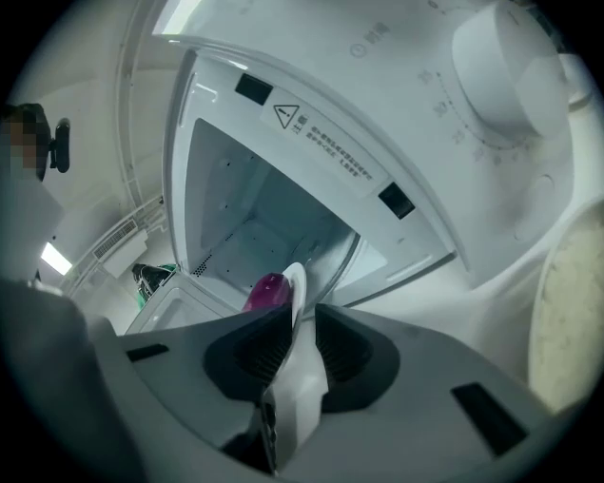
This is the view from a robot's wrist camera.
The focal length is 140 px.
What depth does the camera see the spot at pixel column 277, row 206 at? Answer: 0.395 m
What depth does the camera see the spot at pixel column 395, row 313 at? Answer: 0.115 m
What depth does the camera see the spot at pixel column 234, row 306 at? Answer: 0.264 m
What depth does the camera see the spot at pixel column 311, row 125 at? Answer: 0.060 m
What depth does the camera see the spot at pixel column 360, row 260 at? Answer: 0.130 m
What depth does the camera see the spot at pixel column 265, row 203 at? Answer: 0.395 m
